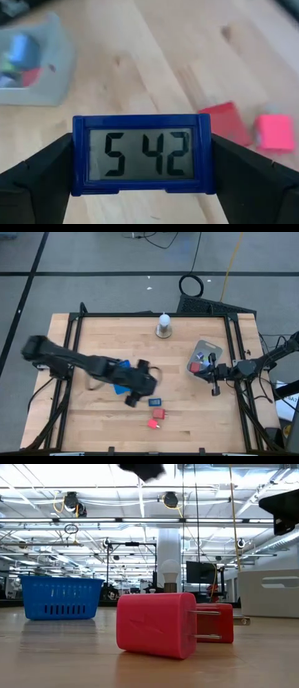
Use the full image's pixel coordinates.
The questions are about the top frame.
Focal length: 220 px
**Tell me the width of the small blue digital clock at <140, 154> in the real world. No need to be exact.**
3 cm

**Work out how long the small blue digital clock at <140, 154> is. No need to be exact.**
6 cm

**Work out how far the small blue digital clock at <140, 154> is from the camera's viewpoint. No need to be exact.**
9 cm

